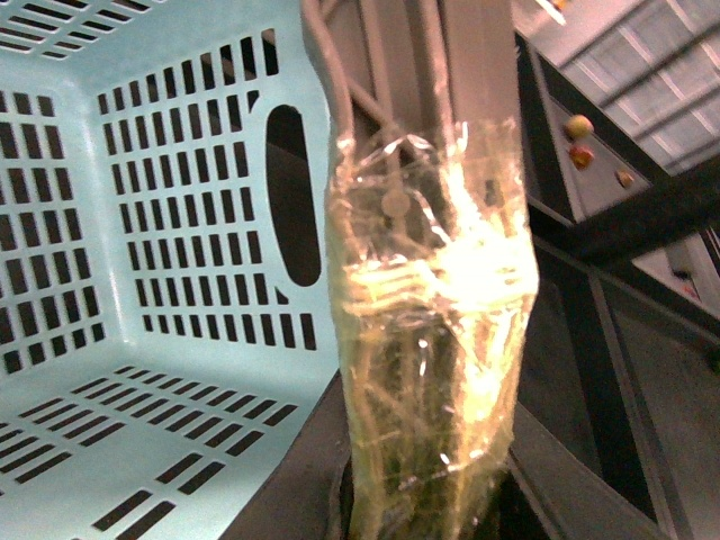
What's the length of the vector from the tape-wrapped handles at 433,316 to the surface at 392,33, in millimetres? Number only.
42
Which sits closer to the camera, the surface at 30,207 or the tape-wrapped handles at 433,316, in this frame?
tape-wrapped handles at 433,316
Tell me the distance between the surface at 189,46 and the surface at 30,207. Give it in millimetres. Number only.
147
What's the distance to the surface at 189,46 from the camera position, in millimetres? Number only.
271
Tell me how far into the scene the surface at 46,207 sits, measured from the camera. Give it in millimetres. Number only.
300
